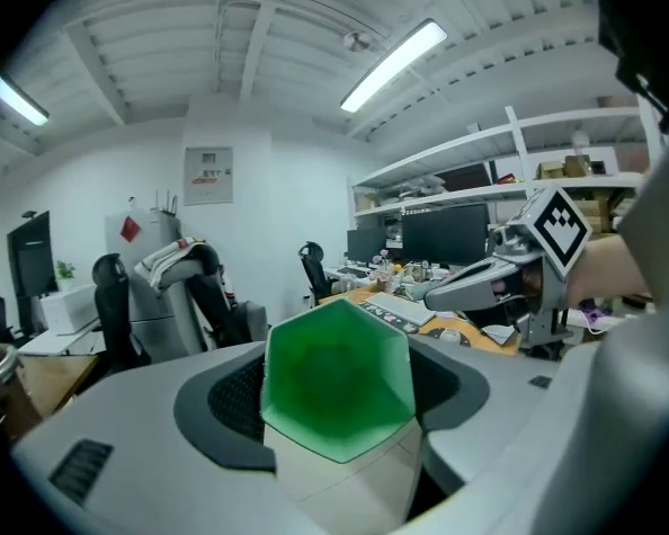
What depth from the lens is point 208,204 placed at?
4.187 ft

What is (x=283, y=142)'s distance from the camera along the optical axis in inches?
64.26

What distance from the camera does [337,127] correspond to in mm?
2018

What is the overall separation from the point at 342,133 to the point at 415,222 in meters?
1.94

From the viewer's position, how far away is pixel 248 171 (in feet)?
4.63

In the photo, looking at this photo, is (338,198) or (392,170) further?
(338,198)

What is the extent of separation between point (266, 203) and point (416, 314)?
1.60 m

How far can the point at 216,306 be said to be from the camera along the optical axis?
27.68 inches

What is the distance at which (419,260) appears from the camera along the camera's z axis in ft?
3.84

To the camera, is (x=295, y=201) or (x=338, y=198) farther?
(x=338, y=198)

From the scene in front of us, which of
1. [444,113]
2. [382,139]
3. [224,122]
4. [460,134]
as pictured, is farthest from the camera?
[382,139]

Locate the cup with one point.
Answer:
(337, 382)

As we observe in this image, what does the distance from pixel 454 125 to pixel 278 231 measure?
8.197ft

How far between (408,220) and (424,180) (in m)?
1.59

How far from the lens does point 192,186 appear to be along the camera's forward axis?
1161mm

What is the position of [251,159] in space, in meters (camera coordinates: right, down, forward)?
(-0.825, -1.063, 1.405)

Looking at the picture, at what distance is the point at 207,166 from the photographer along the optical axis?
1.20 metres

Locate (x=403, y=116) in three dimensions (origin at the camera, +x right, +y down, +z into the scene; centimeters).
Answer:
(96.5, -207.1, 175.4)
